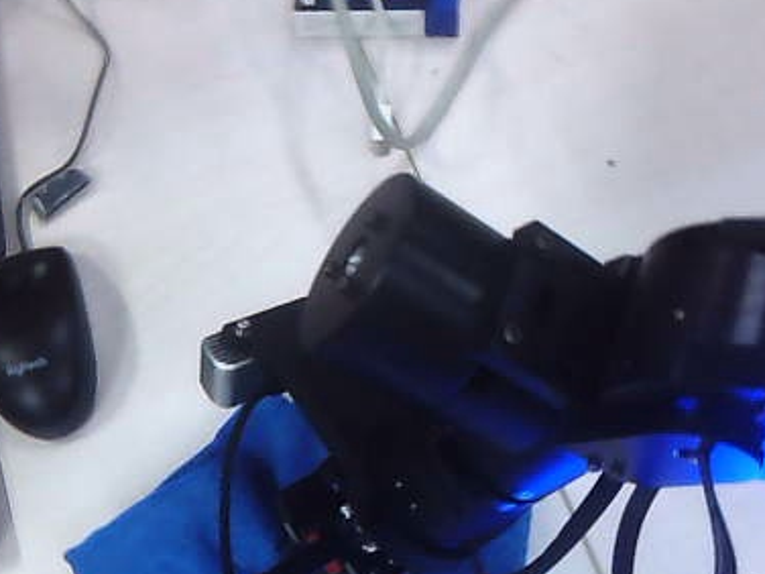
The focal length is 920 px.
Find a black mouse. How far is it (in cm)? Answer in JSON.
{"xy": [27, 316], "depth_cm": 47.8}
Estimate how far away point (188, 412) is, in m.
0.485
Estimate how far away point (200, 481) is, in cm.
45.8
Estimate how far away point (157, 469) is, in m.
0.476
